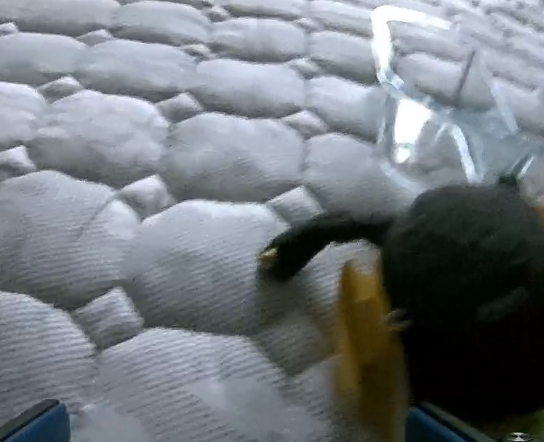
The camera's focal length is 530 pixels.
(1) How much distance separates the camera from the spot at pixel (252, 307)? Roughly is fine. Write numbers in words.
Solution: One hundred ninety-eight millimetres
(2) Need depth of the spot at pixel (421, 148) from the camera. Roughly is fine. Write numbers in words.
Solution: Two hundred seventy-two millimetres
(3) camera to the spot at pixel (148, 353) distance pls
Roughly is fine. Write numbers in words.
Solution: One hundred seventy-seven millimetres
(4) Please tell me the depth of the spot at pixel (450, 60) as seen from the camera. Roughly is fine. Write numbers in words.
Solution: Four hundred eight millimetres
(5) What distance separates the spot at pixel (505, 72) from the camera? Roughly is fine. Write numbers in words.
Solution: Four hundred twenty-five millimetres
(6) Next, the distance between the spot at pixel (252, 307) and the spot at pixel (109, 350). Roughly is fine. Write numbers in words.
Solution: Fifty-six millimetres
